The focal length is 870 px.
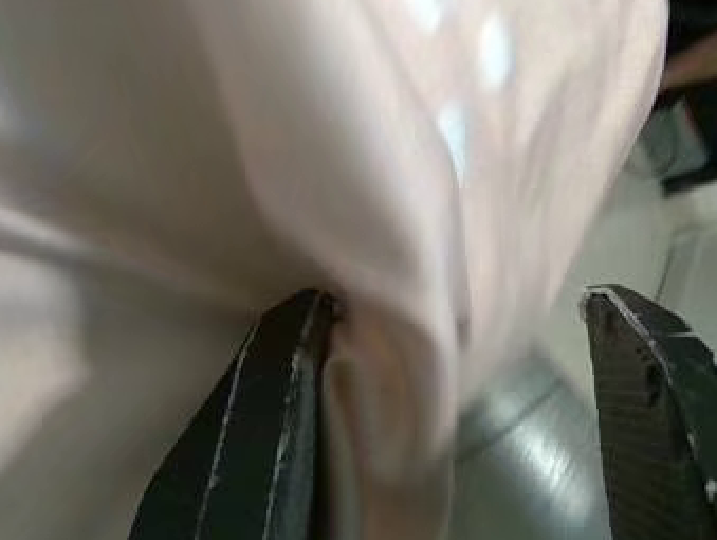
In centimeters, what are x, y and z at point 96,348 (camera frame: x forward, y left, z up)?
(9.4, 2.8, -0.8)

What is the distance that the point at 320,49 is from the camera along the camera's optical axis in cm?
7.7

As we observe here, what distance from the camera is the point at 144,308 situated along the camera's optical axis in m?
0.10

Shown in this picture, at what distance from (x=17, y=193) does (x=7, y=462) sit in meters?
0.03

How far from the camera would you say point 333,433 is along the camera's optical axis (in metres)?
0.09

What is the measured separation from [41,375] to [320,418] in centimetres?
2.9

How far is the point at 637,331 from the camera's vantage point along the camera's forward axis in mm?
93

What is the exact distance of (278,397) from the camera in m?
0.08

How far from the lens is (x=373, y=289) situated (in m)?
0.09

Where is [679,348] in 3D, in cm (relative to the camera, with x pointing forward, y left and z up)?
(9.0, -3.4, -0.8)

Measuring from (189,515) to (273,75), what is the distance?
0.131 feet

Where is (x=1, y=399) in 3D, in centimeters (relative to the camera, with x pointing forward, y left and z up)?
(8.8, 3.6, -1.3)

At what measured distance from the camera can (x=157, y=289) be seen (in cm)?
9.6

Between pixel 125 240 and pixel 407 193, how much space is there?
1.22 inches

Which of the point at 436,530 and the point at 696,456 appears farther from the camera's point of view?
the point at 436,530

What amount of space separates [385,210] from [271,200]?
0.01 meters

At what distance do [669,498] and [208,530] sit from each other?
41mm

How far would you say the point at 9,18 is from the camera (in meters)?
0.08

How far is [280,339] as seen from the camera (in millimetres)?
90
